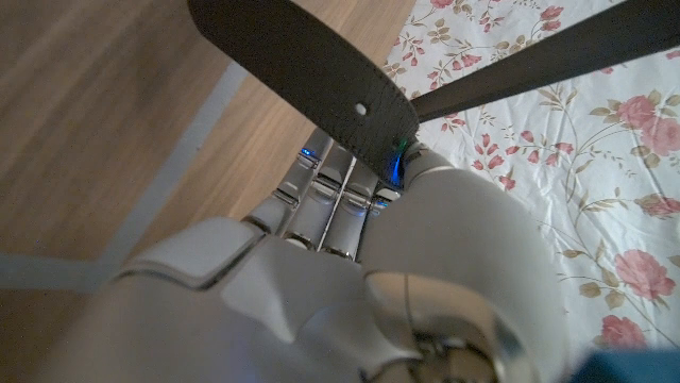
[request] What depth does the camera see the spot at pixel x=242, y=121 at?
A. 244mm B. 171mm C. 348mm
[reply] A. 244mm
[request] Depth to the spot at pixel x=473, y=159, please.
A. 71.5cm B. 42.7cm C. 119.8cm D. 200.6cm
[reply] B. 42.7cm
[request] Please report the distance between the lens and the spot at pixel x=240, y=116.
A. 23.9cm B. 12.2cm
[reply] A. 23.9cm
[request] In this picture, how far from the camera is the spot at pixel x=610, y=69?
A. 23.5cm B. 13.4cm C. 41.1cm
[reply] C. 41.1cm
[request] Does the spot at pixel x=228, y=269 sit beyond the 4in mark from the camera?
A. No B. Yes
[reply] A. No
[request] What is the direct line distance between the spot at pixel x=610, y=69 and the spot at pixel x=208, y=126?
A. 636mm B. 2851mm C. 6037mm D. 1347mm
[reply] A. 636mm
